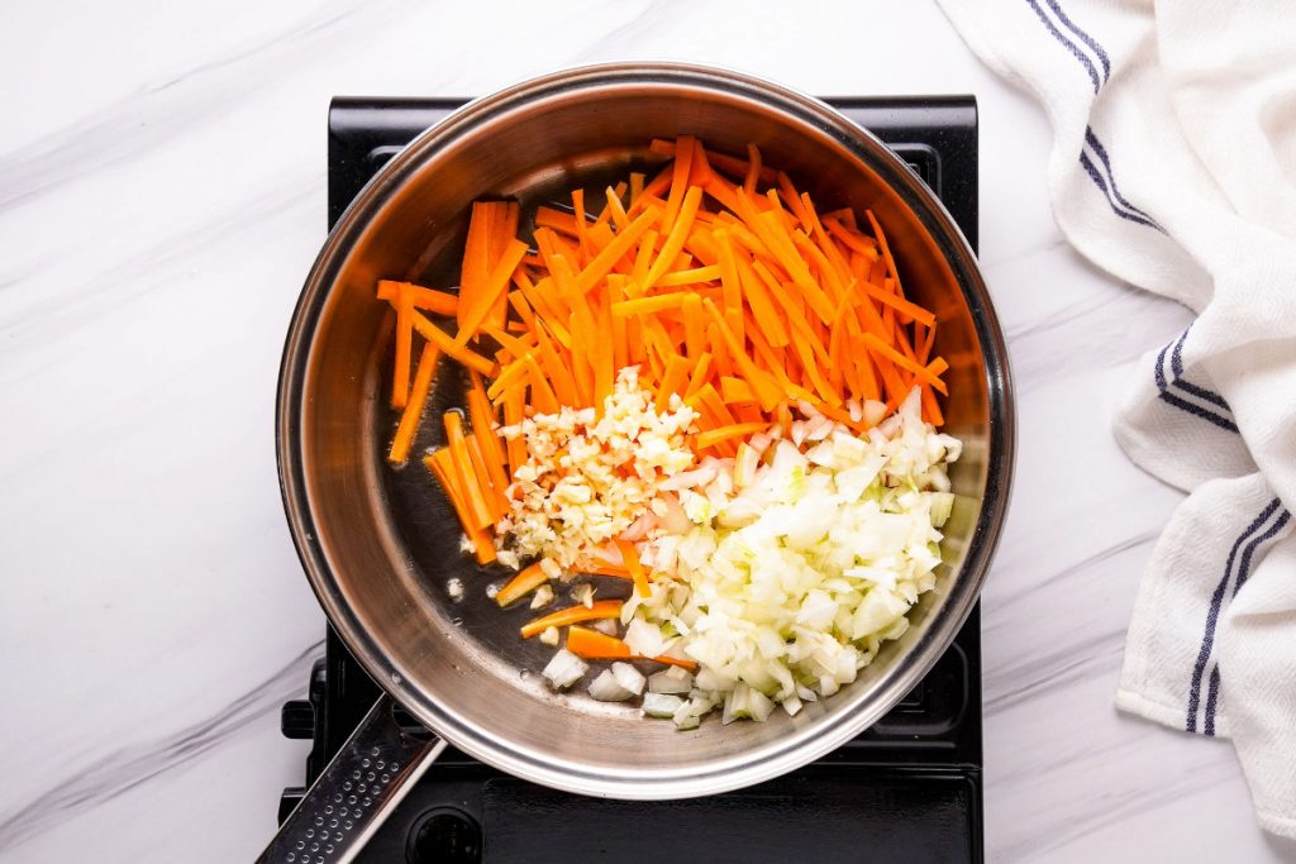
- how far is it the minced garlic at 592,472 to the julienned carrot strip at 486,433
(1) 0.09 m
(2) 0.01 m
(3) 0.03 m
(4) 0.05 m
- 4
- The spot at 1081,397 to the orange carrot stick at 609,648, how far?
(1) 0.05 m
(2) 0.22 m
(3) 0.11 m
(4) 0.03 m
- 2
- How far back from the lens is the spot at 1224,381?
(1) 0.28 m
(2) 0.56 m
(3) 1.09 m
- 2
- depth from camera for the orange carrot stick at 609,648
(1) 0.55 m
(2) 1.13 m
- 1
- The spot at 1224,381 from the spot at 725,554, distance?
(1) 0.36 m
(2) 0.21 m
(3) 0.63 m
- 2
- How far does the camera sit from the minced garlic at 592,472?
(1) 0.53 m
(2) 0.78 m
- 1
